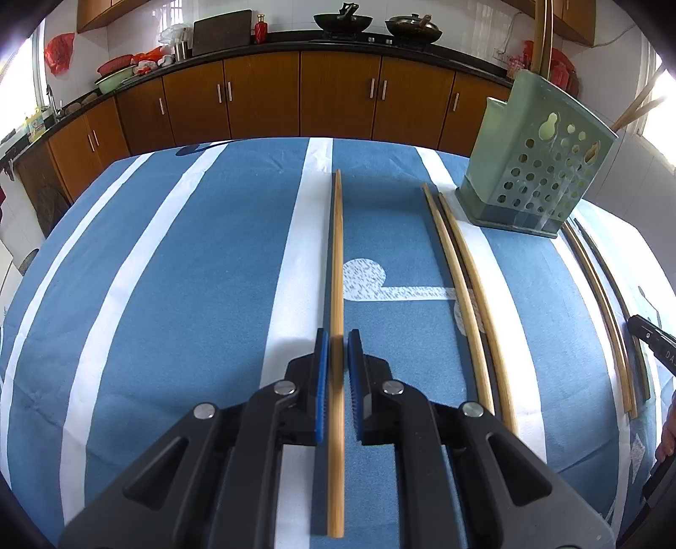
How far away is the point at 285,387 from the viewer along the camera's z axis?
7.5cm

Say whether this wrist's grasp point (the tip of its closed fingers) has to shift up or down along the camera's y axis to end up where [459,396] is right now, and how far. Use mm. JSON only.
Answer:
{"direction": "down", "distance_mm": 28}

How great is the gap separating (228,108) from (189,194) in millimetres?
1224

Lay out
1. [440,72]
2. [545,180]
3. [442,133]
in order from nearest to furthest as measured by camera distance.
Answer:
[545,180] → [440,72] → [442,133]

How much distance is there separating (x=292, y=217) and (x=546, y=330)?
0.683 feet

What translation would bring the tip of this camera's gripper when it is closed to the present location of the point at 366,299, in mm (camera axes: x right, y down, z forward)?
(17, -21, 18)

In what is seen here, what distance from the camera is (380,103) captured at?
106.8 centimetres

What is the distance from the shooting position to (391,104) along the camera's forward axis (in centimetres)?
106.8

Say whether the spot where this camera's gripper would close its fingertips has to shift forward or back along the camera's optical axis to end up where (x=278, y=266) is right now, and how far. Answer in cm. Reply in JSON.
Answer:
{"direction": "forward", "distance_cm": 2.9}

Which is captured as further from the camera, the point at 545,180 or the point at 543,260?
the point at 543,260

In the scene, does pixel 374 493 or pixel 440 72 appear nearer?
pixel 374 493

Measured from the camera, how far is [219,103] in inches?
40.04

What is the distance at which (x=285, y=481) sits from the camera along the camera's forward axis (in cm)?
8.5

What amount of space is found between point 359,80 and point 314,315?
1.269m

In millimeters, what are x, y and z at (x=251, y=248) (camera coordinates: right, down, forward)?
(-58, -18, 168)

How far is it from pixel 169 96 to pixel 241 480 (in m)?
1.603

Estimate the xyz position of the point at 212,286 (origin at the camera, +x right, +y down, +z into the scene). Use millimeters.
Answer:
(-77, 7, 146)

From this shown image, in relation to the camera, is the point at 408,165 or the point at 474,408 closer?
the point at 474,408

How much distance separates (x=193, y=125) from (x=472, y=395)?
5.181 feet

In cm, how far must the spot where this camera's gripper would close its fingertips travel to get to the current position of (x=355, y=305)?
2.6

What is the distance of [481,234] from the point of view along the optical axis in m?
0.197

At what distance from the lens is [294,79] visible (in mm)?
963

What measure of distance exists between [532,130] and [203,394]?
0.266 meters

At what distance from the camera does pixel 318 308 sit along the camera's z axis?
0.143m

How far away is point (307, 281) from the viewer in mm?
154

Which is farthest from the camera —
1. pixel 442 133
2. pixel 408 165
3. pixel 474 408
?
pixel 442 133

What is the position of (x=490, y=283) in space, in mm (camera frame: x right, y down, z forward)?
(110, 6, 162)
